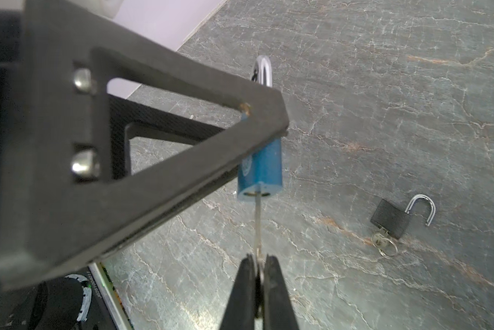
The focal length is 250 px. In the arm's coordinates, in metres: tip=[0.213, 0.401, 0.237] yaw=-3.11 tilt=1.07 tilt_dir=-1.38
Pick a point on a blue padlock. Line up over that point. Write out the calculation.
Blue padlock: at (260, 170)
Going straight down, the gripper lands at: (311, 292)
Error right in the picture: about 0.008 m (as if seen from straight overhead; perspective puts the point's pixel left of the landing spot)
Error up in the picture: about 0.030 m
Picture right, in the arm's axes = (cos(yaw), sin(yaw)) = (cos(-3.11), sin(-3.11)) = (-1.000, -0.032)
Picture up, in the arm's axes = (-sin(yaw), cos(yaw)) = (0.032, -1.000)
Move = error right * picture right + error up * picture up = 0.008 * (-1.000, -0.032) + 0.030 * (0.032, -1.000) = (-0.007, -0.030) m
Target = tip + move = (0.213, 0.401) + (-0.007, -0.030) = (0.206, 0.371) m
Length of the move = sqrt((-0.007)^2 + (-0.030)^2) = 0.031 m
Lined up already (within 0.02 m)? 0.031 >= 0.02, so no
